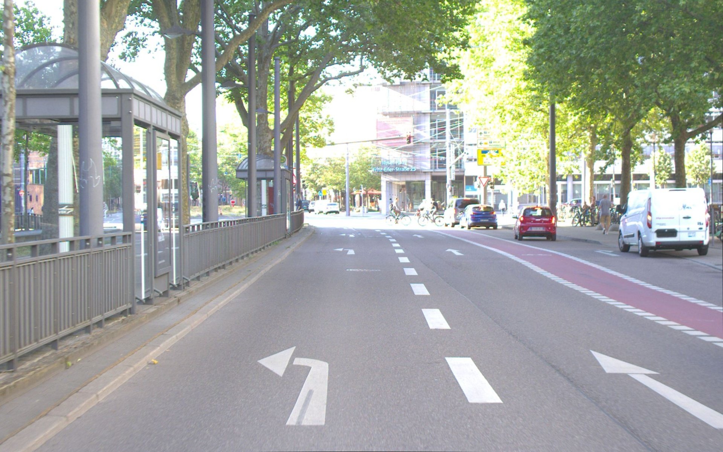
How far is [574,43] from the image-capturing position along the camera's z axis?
154 ft

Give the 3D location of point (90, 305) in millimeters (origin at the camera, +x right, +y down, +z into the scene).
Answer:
(-2529, 787, 12135)

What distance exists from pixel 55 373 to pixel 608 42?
37.2m

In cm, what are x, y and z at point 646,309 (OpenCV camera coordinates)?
(446, 135, 2000)

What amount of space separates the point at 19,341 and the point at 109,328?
3.55 m

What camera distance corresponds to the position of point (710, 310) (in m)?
19.9

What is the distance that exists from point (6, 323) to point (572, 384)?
195 inches

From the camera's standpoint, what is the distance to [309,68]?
64.9 meters

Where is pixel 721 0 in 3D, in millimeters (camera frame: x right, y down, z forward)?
(11946, -7242, 42556)

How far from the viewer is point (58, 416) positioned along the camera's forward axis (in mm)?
9008

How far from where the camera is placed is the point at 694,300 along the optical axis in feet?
72.3

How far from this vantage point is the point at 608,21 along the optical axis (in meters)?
43.0

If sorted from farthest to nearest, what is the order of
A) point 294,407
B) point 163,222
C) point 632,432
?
point 163,222 > point 294,407 > point 632,432

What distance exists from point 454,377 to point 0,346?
173 inches

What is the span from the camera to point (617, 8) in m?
43.5

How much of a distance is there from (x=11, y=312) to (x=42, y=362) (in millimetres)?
1535

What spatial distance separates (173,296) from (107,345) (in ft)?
13.7

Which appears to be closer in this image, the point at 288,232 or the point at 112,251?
the point at 112,251

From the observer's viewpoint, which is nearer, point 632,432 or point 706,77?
point 632,432

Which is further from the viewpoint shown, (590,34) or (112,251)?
(590,34)

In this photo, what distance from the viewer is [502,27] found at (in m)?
73.7

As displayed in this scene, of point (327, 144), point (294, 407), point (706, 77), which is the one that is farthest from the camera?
point (327, 144)

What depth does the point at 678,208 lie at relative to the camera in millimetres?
37075
